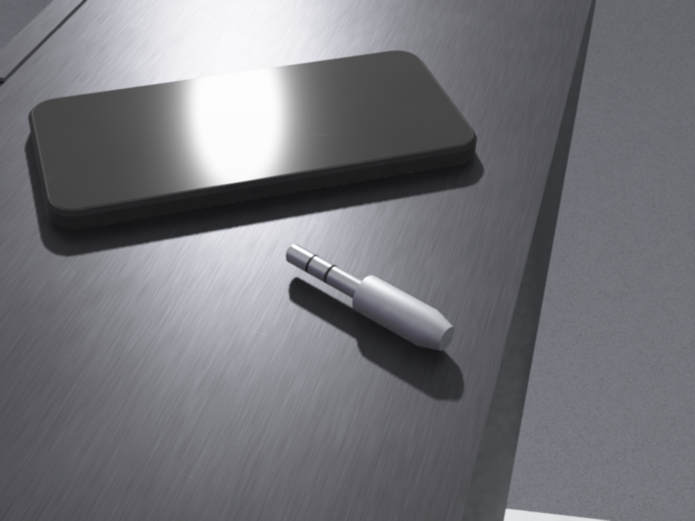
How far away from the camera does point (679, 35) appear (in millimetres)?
3366

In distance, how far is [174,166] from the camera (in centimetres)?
38.6

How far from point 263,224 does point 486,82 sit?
12.6 cm

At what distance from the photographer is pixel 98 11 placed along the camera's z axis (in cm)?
48.9

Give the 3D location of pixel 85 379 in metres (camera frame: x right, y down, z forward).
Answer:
(-0.074, 0.034, 0.320)

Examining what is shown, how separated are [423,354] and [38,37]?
0.24 m

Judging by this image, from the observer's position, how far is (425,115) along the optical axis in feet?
1.36

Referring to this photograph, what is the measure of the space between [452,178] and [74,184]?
0.13 meters

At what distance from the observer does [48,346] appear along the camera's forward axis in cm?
33.0

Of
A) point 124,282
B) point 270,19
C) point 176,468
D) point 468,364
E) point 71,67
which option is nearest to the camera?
point 176,468

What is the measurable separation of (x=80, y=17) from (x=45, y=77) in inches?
1.99

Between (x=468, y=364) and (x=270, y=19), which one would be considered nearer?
(x=468, y=364)

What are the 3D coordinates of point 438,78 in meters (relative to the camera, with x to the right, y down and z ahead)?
(0.036, -0.073, 0.452)

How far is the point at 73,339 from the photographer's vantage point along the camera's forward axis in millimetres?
332

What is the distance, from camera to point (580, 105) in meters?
3.05

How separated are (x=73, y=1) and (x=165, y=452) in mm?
266

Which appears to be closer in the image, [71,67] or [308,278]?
[308,278]

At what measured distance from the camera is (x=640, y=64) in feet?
10.59

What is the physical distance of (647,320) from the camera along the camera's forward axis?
2.40m

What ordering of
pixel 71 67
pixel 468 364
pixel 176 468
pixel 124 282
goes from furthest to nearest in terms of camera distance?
pixel 71 67 → pixel 124 282 → pixel 468 364 → pixel 176 468

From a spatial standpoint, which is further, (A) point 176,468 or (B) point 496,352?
(B) point 496,352

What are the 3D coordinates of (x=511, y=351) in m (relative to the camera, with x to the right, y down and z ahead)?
(0.056, 0.031, 0.388)

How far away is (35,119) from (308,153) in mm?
100
